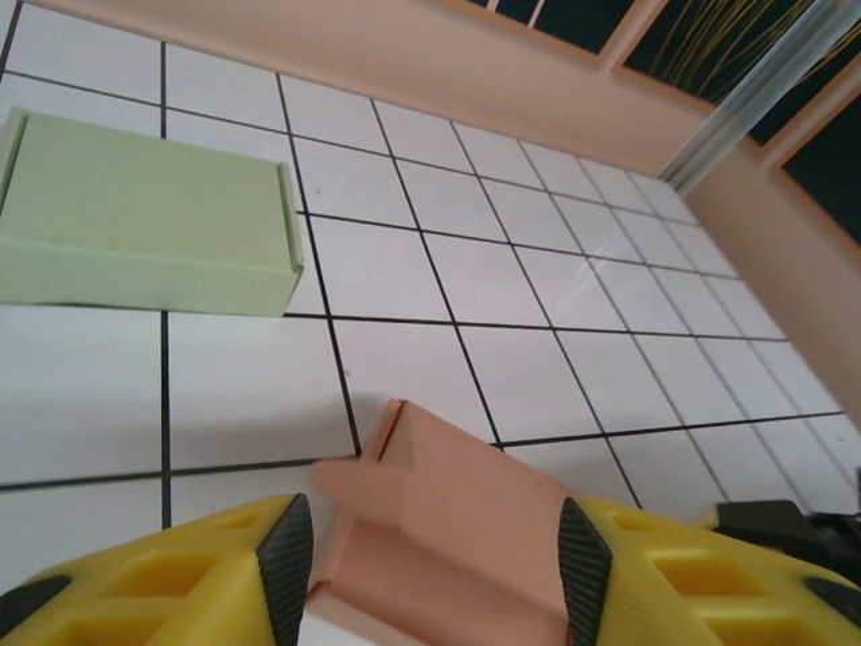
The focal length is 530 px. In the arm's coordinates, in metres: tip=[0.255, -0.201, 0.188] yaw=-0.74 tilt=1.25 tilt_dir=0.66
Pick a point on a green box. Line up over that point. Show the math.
Green box: pixel (117, 218)
Where the gripper would land: below the picture
Error right in the picture ≈ -0.116 m
Error up in the picture ≈ 0.192 m
Picture right, in the arm's axes = (cos(yaw), sin(yaw)) = (cos(-0.74), sin(-0.74)) = (0.738, -0.674)
Picture up, in the arm's axes = (-sin(yaw), cos(yaw)) = (0.674, 0.738)
Move = error right · picture right + error up · picture up = -0.116 · (0.738, -0.674) + 0.192 · (0.674, 0.738) = (0.044, 0.220) m
Target = tip + move = (0.255, -0.201) + (0.044, 0.220) = (0.299, 0.019) m
Length of the move = √(0.044² + 0.220²) = 0.224 m
Lined up before the move (within 0.02 m)? 0.224 ≥ 0.02, so no
